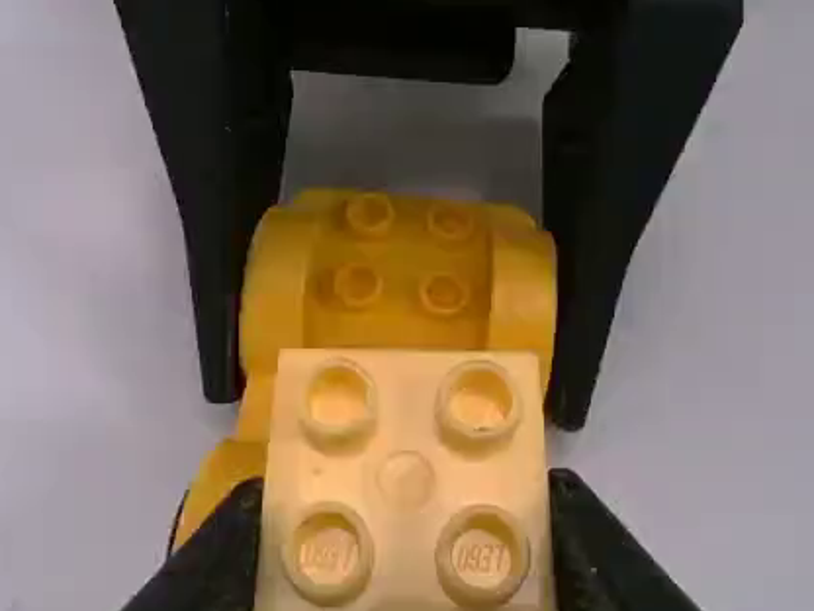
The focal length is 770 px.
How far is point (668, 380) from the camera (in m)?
0.159
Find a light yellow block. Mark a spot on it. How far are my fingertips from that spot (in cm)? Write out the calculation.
Where the fingertips would meet: pixel (408, 516), depth ~ 9.5 cm
Light yellow block: pixel (407, 553), depth ~ 8.0 cm
Forward = object depth - fingertip depth = 8.0 - 9.5 = -1.5 cm
Right of the fingertips ~ 0.0 cm
Down from the fingertips ~ -0.2 cm
Distance = sqrt(forward**2 + right**2 + down**2) = sqrt((-1.5)**2 + 0.0**2 + (-0.2)**2) = 1.5 cm
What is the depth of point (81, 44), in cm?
21.2
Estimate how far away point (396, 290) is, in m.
0.138
